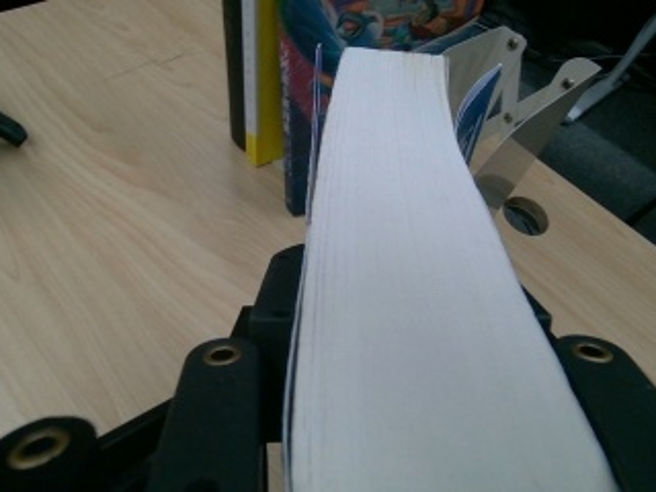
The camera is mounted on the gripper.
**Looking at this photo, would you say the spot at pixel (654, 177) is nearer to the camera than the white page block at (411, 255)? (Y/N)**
N

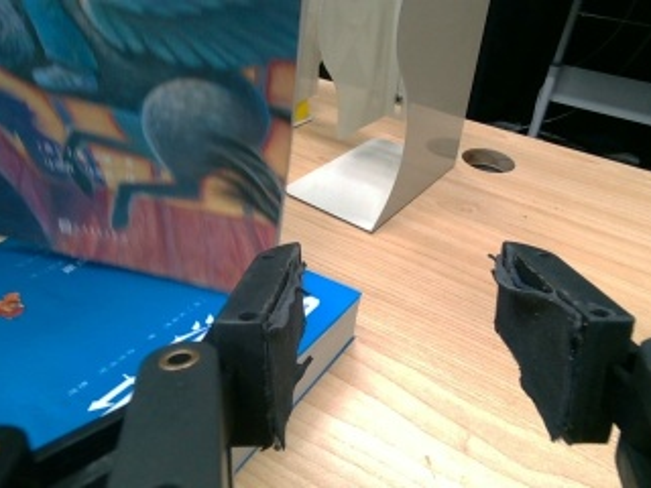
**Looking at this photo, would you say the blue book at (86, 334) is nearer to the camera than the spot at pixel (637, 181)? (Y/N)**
Y

